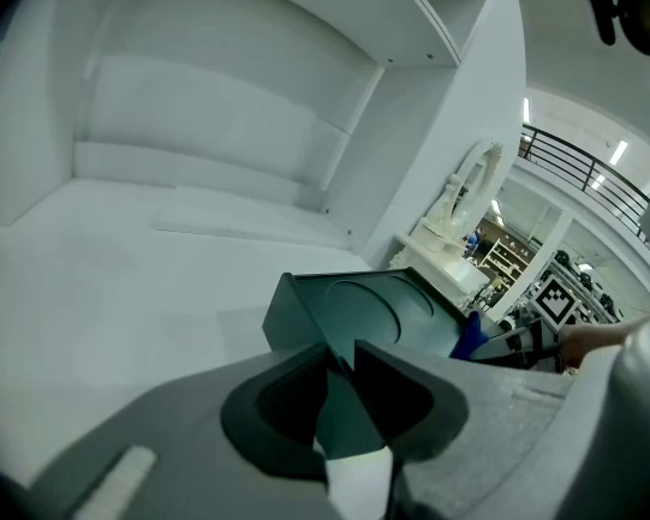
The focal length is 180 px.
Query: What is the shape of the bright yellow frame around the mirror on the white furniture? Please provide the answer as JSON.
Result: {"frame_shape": "oval", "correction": "The frame is white, not bright yellow."}
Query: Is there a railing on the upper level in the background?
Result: Yes, there is.
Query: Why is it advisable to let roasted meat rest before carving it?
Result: Resting helps the meat retain its juices when it is carved.
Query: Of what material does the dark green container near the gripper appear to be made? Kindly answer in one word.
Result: Plastic
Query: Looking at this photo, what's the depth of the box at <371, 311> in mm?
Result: 179 mm.
